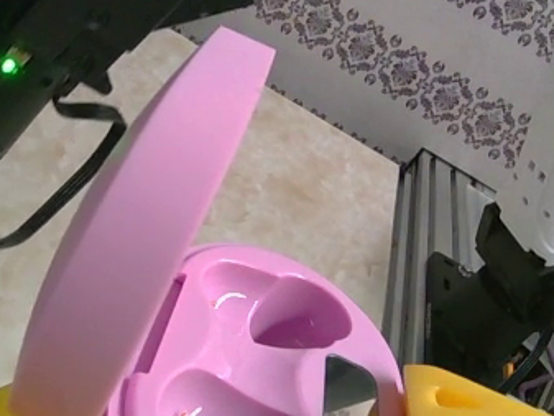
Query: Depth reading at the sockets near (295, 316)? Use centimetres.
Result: 10.6
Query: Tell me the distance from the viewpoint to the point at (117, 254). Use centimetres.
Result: 6.0
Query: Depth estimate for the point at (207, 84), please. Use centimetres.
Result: 7.0
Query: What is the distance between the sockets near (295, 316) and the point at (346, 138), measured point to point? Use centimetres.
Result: 64.1
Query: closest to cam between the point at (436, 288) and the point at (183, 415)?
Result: point at (183, 415)
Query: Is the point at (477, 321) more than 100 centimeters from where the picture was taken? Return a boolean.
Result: False
